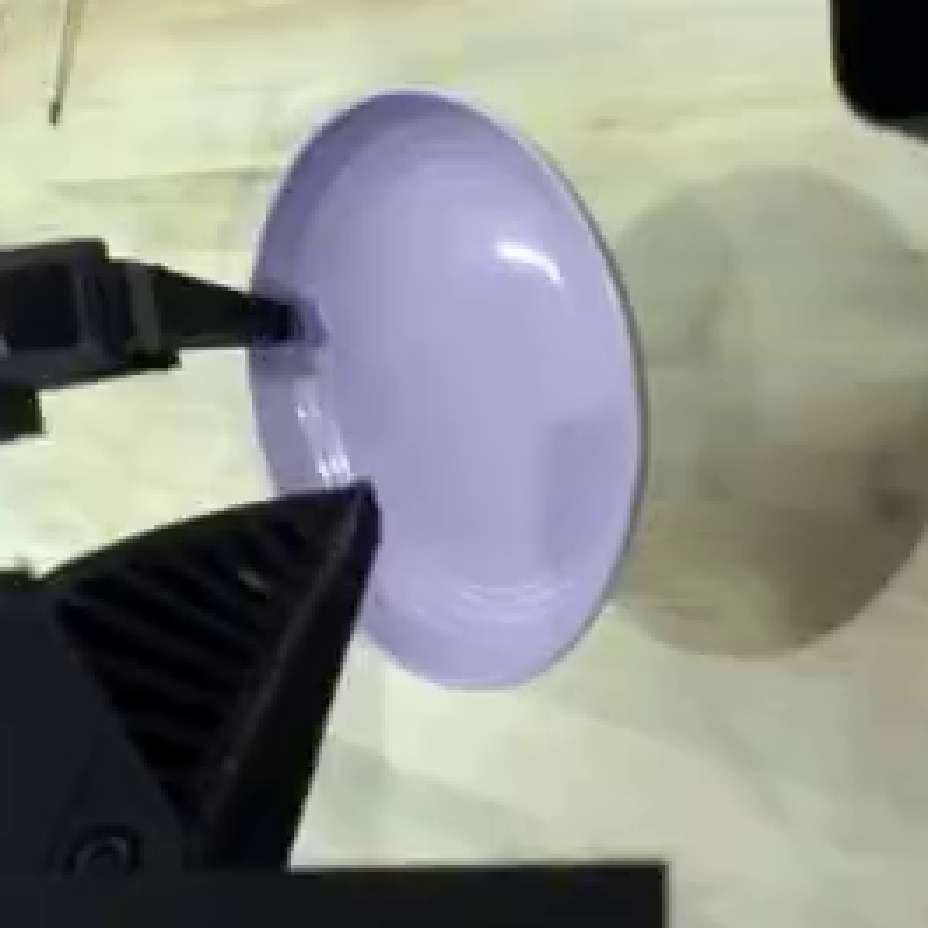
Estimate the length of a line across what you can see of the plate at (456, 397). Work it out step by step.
Physical span ≈ 16.9 cm
Edges: (446, 96), (446, 681)
Apparent span = 681 - 96 = 585 px
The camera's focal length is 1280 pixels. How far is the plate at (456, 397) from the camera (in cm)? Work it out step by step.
Depth = focal length · physical span / apparent span = 1280 · 16.9 / 585 = 37.0 cm
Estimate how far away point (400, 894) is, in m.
0.105
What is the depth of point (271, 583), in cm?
16.2
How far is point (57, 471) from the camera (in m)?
0.800
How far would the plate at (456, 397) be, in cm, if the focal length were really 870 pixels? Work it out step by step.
Depth = focal length · physical span / apparent span = 870 · 16.9 / 585 = 25.1 cm
